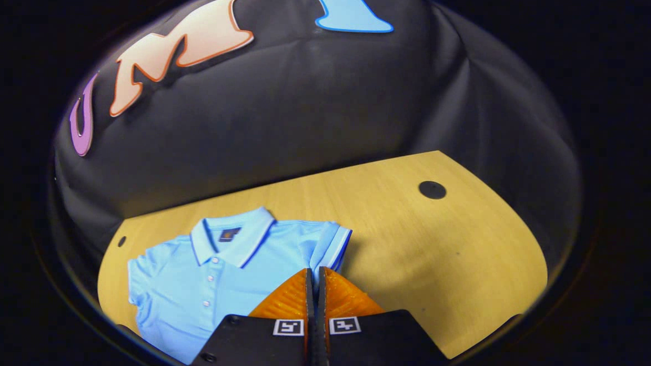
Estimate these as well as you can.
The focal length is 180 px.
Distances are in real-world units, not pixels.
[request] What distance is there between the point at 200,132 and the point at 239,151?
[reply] About 9.2 cm
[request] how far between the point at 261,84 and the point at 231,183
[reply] About 23.8 cm
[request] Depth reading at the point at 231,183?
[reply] About 34.2 cm
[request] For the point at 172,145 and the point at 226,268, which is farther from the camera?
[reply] The point at 172,145
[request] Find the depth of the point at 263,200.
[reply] About 32.0 cm
